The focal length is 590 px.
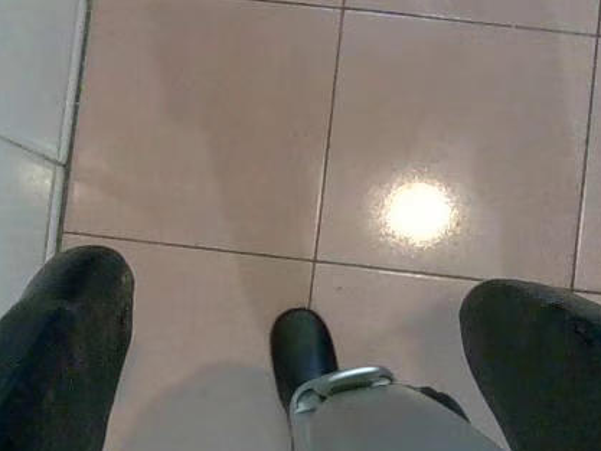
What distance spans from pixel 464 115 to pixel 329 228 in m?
0.190

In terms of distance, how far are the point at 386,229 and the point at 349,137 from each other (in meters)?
0.108

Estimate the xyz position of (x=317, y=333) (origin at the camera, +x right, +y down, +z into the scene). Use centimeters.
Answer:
(1.8, 11.5, 62.7)

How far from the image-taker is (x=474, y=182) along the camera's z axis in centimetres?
65.0

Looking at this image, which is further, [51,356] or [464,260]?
[464,260]

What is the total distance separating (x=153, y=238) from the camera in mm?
638

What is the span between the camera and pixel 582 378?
0.240ft

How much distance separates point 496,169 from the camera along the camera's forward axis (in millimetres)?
651

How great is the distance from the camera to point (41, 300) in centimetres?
7.6

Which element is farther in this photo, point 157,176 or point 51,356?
point 157,176

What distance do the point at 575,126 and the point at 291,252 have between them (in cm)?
33.4

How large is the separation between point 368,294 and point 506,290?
550 millimetres

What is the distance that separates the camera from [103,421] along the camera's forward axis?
8.3 centimetres

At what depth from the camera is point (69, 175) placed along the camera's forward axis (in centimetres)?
60.8

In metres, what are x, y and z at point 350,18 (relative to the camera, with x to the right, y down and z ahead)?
(0.054, -0.225, 0.656)

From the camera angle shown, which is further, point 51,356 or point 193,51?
point 193,51

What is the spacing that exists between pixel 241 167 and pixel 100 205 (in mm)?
160

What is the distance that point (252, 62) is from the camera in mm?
650

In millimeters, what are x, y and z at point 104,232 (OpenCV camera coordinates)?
(-215, 8, 639)

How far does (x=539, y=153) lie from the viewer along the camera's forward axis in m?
0.653

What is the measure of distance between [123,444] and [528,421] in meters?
0.616
